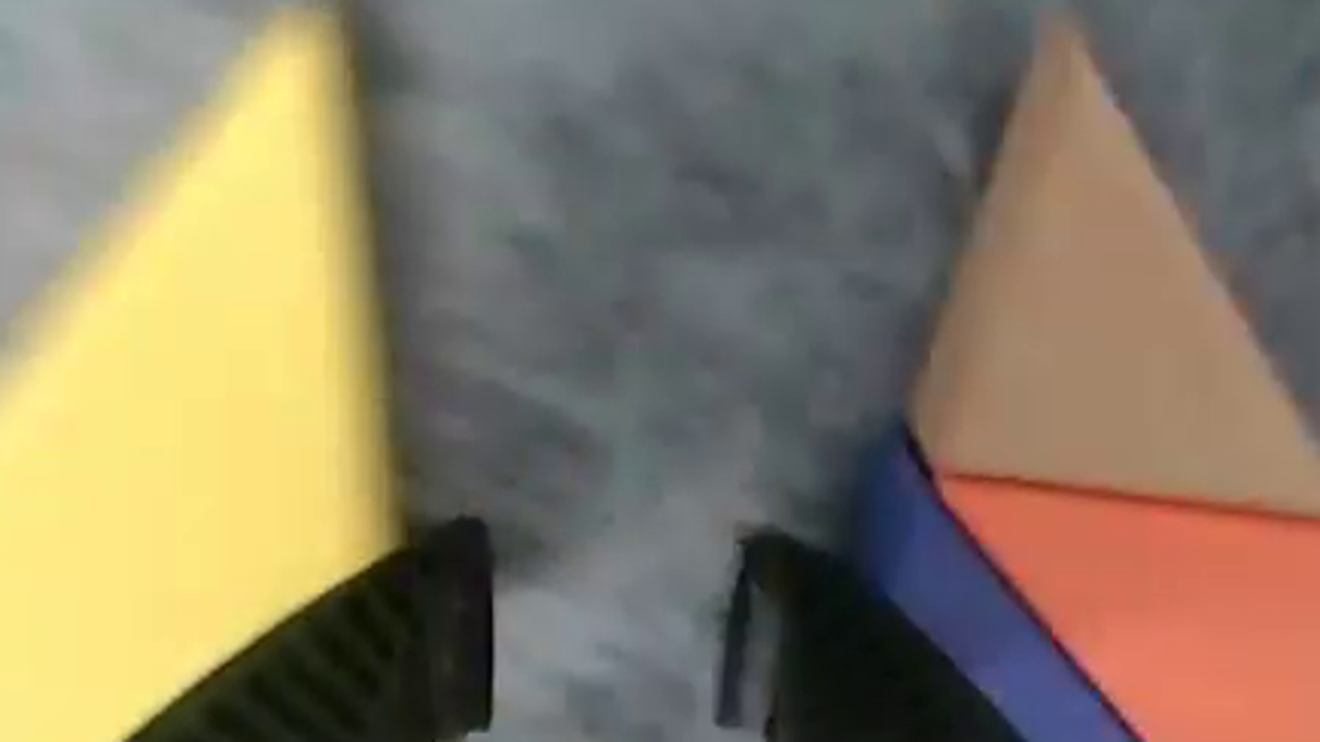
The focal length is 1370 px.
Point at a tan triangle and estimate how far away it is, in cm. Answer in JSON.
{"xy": [1096, 357], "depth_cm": 10.4}
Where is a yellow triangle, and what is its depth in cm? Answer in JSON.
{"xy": [162, 472], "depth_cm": 11.6}
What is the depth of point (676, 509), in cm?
12.0
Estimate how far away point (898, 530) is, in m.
0.114
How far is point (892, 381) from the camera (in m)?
0.114
